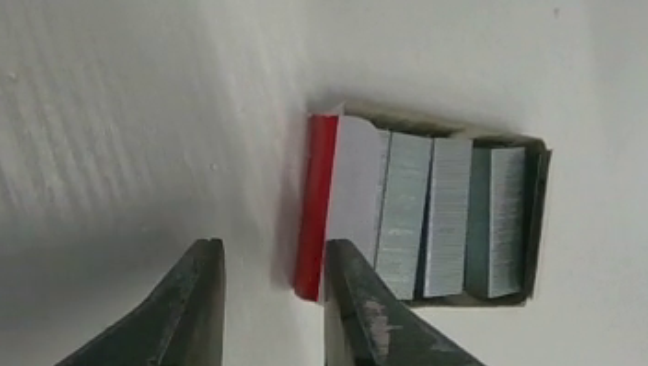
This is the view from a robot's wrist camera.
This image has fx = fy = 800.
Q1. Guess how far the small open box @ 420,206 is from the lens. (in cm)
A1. 18.0

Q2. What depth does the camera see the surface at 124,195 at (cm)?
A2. 14.4

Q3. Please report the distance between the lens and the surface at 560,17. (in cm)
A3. 21.6

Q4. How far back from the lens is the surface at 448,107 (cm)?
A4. 19.3

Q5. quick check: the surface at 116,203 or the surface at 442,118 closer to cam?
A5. surface at 116,203

